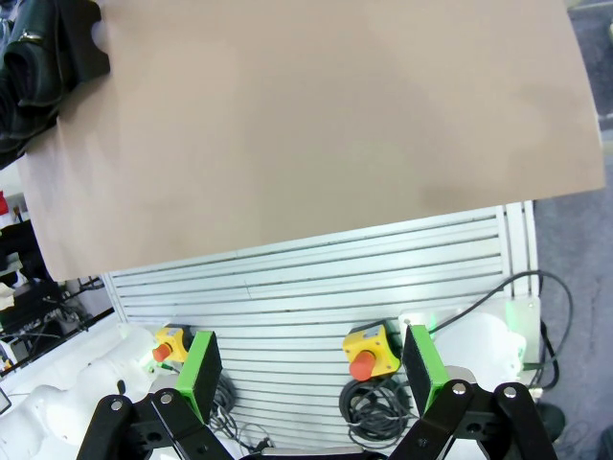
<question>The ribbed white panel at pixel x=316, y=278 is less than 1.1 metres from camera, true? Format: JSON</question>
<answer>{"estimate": true}</answer>
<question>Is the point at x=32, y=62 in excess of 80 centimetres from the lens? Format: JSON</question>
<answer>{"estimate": false}</answer>
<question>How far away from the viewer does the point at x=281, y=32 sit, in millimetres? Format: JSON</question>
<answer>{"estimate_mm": 372}</answer>
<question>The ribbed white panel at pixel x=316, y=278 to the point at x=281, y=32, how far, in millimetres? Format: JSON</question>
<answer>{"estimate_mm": 411}</answer>
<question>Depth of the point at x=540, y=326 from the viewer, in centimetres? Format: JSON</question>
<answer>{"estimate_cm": 46.9}</answer>
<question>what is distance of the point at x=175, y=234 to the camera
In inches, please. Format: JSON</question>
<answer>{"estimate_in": 21.0}</answer>
